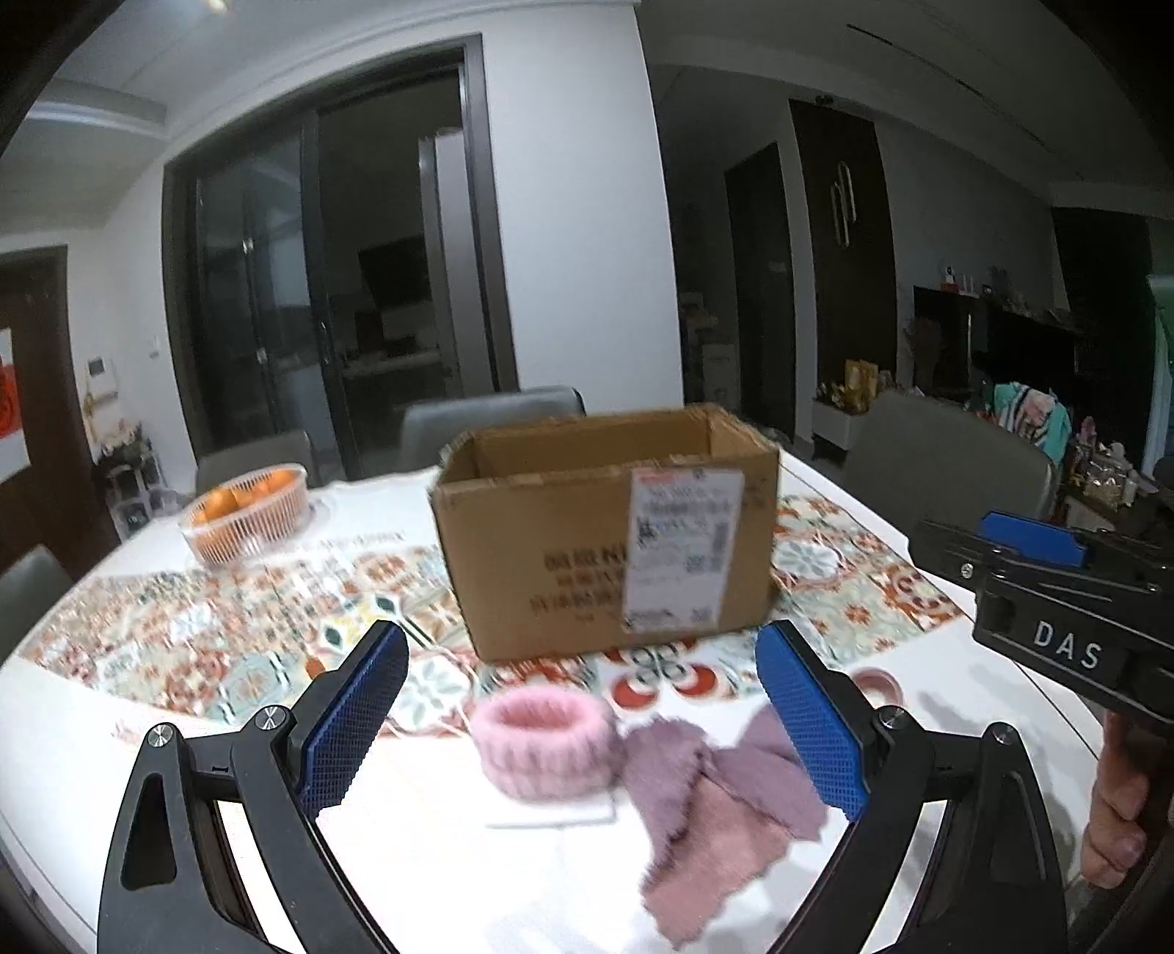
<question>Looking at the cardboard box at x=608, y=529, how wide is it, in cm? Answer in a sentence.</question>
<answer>The cardboard box at x=608, y=529 is roughly 22.8 centimeters across.</answer>
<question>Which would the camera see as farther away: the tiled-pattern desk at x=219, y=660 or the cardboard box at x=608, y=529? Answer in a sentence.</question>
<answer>When the tiled-pattern desk at x=219, y=660 and the cardboard box at x=608, y=529 are compared by camera distance, the farther is the tiled-pattern desk.</answer>
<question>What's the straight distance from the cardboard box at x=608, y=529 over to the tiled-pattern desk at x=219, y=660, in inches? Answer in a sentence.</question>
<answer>A string stretched from the cardboard box at x=608, y=529 to the tiled-pattern desk at x=219, y=660 would measure 16.5 inches.</answer>
